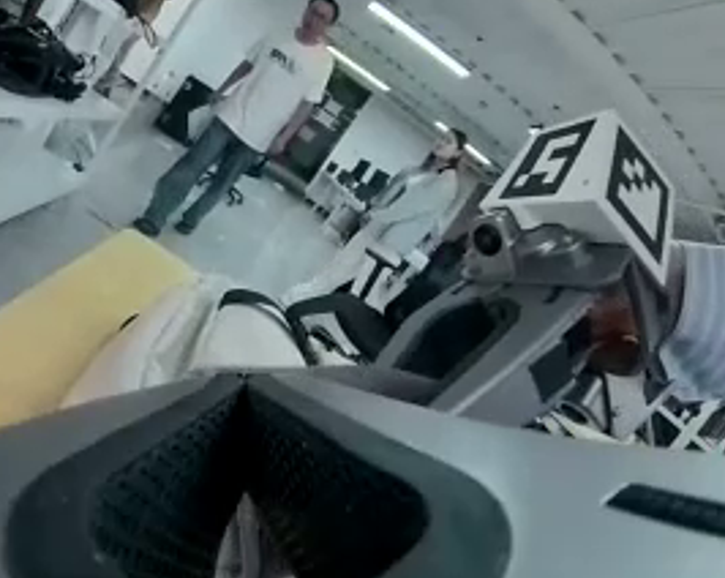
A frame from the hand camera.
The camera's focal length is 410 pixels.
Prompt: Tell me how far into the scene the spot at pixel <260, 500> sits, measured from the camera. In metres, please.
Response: I'd estimate 0.108 metres.

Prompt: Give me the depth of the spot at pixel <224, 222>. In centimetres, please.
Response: Approximately 351.2 centimetres.

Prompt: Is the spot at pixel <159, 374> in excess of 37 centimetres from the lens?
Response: No.

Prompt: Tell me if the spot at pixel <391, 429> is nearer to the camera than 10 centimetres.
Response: Yes.

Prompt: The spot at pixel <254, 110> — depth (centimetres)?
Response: I'd say 239.7 centimetres.

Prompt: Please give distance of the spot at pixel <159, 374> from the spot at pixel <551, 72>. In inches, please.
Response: They're about 173.9 inches apart.

